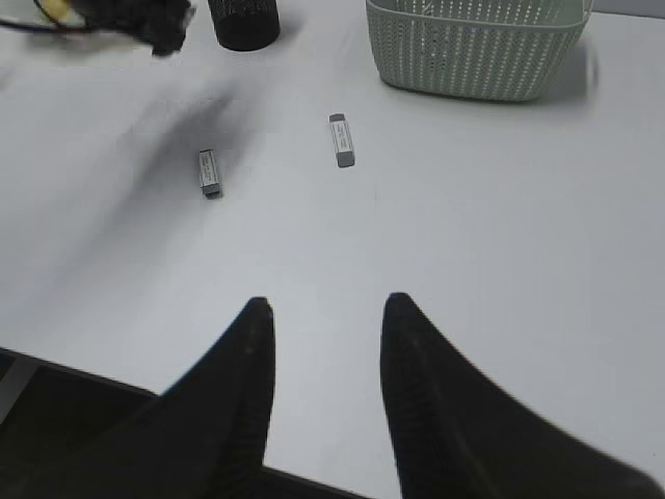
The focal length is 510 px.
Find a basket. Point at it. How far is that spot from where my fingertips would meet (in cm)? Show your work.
Where the fingertips would meet: pixel (329, 337), depth ~ 12.1 cm
Basket: pixel (473, 54), depth ~ 45.3 cm
Ahead = object depth - fingertip depth = 45.3 - 12.1 = 33.2 cm
Right of the fingertips ~ 12.4 cm
Down from the fingertips ~ -18.1 cm
Straight-line distance = sqrt(ahead**2 + right**2 + down**2) = sqrt(33.2**2 + 12.4**2 + (-18.1)**2) = 39.8 cm
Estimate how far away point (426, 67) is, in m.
0.48
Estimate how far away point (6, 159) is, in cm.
48.1
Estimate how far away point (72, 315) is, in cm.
37.5
